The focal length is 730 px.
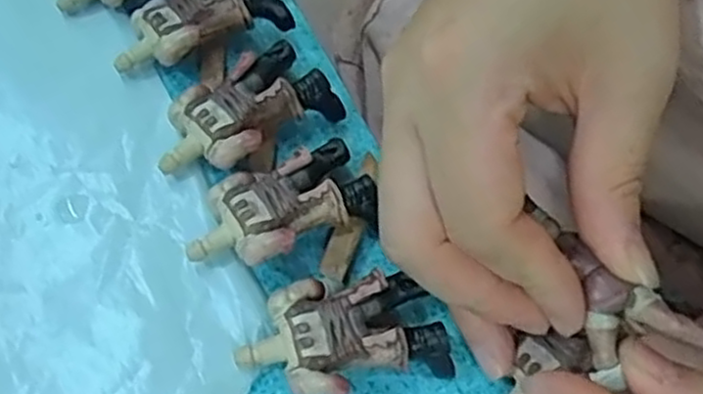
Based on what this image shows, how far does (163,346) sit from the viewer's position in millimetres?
213

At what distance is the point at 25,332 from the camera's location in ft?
0.691

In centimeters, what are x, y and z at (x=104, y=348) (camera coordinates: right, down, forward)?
(-7.4, 4.5, 21.0)

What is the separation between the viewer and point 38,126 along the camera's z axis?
23.9 centimetres

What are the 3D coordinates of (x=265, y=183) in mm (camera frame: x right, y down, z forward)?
(-27, -4, 225)

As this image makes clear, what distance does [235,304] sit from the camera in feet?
0.731

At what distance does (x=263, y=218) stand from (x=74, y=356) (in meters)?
0.069

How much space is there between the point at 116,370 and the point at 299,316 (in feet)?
0.184

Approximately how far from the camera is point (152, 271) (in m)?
0.223

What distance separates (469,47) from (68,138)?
0.142 m

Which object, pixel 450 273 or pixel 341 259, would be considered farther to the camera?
pixel 341 259

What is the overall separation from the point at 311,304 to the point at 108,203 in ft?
0.251

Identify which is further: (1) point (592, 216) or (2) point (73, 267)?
(2) point (73, 267)

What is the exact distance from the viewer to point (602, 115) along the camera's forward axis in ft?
0.610

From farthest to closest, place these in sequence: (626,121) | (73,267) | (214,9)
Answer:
(214,9), (73,267), (626,121)

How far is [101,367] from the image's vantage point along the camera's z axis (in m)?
0.208

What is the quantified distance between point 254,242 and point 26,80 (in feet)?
0.352

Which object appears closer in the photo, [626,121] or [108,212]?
[626,121]

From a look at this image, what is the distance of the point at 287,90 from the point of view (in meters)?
0.237

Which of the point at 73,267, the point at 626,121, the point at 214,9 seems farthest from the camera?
the point at 214,9

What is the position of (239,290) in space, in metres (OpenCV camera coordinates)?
(-0.035, 0.029, 0.225)

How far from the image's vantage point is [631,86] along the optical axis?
0.605 ft
